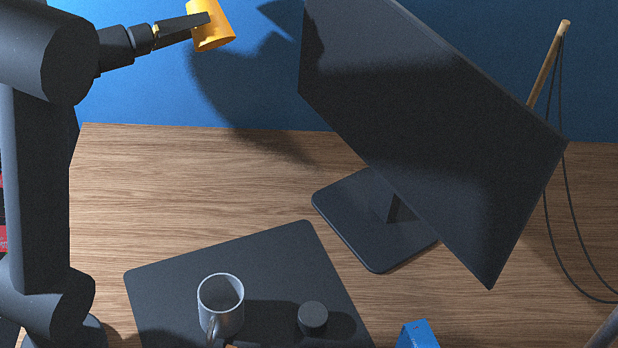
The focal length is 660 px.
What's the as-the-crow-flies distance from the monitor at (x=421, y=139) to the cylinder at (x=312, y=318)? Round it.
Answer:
13 in.
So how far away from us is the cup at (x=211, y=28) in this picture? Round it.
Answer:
42 in.
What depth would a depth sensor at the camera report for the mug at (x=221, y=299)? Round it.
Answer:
44 in.
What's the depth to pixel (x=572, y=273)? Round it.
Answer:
48 in.
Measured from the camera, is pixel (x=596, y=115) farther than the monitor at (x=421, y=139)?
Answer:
Yes.
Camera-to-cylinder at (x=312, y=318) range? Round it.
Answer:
43 in.
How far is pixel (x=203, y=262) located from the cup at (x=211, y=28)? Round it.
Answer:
16 in.
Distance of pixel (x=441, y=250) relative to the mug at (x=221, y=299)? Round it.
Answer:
17 in.
